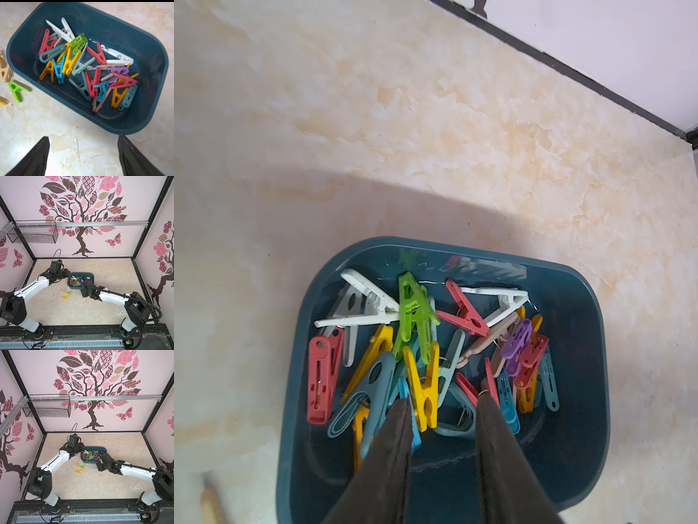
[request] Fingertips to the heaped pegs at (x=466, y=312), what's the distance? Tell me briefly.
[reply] Approximately 159 millimeters.
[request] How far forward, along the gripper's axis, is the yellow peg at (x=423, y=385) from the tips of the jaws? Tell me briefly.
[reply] Roughly 89 millimeters ahead of the tips.
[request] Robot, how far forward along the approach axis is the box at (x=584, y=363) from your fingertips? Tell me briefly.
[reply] Roughly 134 millimeters ahead of the tips.
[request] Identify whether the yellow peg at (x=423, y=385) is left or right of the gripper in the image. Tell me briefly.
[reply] It's left for the yellow peg at (x=423, y=385).
